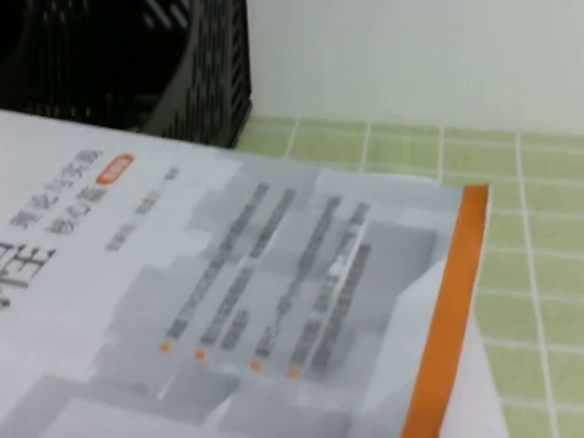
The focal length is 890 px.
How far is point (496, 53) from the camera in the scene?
0.550 meters

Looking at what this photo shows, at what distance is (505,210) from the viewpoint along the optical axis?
488mm

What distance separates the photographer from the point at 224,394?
19.0cm

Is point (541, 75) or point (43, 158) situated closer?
point (43, 158)

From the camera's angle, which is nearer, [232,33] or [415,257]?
[415,257]

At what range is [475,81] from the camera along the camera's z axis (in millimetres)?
562

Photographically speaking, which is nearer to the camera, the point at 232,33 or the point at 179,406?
the point at 179,406

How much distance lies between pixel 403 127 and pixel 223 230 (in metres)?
0.347

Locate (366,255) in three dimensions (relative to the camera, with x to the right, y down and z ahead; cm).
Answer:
(2.0, 1.0, 23.5)

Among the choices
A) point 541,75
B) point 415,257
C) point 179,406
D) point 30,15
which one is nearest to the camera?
point 179,406

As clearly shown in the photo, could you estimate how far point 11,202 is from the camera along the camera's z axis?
24.9 centimetres

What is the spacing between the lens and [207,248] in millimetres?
236

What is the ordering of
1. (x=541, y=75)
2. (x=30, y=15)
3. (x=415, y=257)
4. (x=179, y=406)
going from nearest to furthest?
(x=179, y=406) → (x=415, y=257) → (x=30, y=15) → (x=541, y=75)

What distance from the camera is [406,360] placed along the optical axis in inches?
7.90

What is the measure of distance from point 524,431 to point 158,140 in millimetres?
182

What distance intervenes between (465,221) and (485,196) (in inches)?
0.56

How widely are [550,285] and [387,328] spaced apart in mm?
242

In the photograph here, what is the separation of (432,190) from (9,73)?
228 mm

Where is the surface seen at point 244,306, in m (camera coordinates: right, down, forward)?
(-0.012, 0.021, 0.216)

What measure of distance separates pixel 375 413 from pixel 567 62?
0.414 meters

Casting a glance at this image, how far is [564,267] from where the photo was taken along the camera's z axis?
442mm

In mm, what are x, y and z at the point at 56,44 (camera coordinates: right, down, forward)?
(-120, -89, 457)

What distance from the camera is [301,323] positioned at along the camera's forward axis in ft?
0.691
